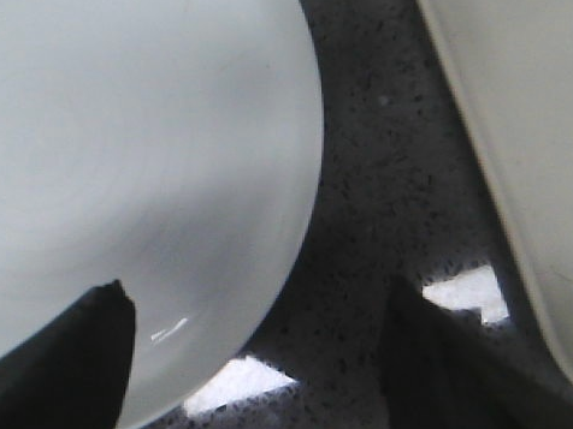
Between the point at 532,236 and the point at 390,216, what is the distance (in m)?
0.040

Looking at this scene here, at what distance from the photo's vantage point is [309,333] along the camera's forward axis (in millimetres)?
181

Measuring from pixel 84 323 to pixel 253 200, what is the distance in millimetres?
88

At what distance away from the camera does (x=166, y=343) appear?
0.181m

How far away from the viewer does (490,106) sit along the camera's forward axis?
176mm

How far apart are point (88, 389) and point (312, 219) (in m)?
0.097

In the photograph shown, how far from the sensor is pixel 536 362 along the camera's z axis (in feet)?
0.569

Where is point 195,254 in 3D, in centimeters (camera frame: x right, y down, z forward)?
(-2.8, 1.2, 18.3)

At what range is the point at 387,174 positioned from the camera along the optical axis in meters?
0.180

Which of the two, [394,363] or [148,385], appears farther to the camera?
[148,385]

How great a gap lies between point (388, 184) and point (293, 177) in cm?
2.9

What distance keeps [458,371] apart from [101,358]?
0.200 feet

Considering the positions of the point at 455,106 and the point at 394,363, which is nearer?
the point at 394,363

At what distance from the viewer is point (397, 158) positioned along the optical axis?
180mm

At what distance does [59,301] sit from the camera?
0.186 meters

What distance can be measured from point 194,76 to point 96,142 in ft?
0.125

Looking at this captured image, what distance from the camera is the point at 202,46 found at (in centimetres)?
18.7

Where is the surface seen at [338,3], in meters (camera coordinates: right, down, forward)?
(0.016, -0.066, 0.184)

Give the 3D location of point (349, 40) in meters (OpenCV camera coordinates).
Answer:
(0.020, -0.054, 0.183)

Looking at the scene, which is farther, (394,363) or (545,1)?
(545,1)

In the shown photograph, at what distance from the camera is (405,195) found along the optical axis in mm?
180
